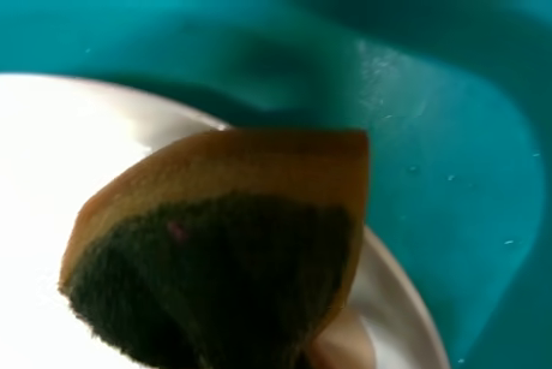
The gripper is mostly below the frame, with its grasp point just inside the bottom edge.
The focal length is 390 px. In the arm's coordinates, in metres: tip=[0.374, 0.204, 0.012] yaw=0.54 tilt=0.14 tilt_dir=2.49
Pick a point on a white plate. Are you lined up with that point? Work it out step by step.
White plate: at (7, 144)
Where the gripper would land: (266, 326)
Gap right in the image ≈ -0.061 m
Gap up in the image ≈ 0.050 m
Image right, in the arm's axes = (cos(yaw), sin(yaw)) = (cos(0.54), sin(0.54)) = (0.858, 0.514)
Image up, in the arm's axes = (-sin(yaw), cos(yaw)) = (-0.514, 0.858)
Move = gap right * image right + gap up * image up = -0.061 * (0.858, 0.514) + 0.050 * (-0.514, 0.858) = (-0.078, 0.012) m
Target = tip + move = (0.374, 0.204) + (-0.078, 0.012) = (0.296, 0.216) m
Length of the move = sqrt((-0.078)^2 + 0.012^2) = 0.079 m
Lined up (within 0.02 m)? 0.079 >= 0.02, so no
